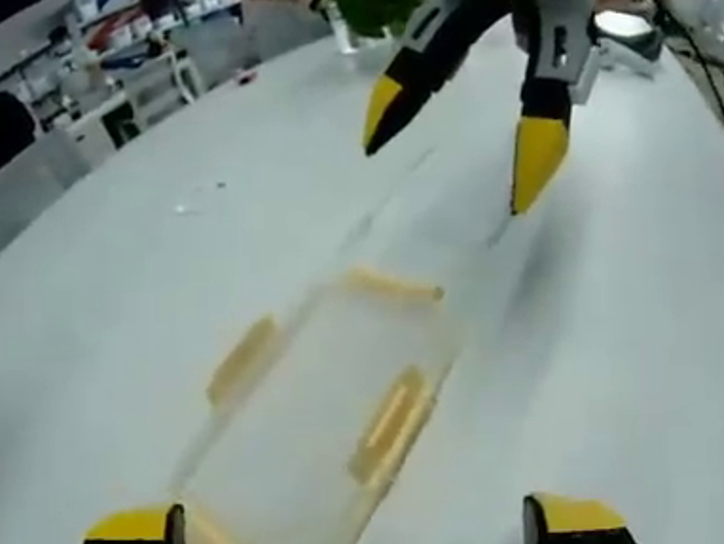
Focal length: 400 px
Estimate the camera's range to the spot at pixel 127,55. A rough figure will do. roughly 139 in
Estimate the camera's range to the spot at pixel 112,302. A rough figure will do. roughly 13 in
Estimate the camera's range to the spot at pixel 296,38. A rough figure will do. roughly 54 in
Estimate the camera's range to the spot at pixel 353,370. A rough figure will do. roughly 9 in
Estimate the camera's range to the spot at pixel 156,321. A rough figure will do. roughly 12 in
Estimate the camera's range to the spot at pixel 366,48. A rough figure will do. roughly 37 in
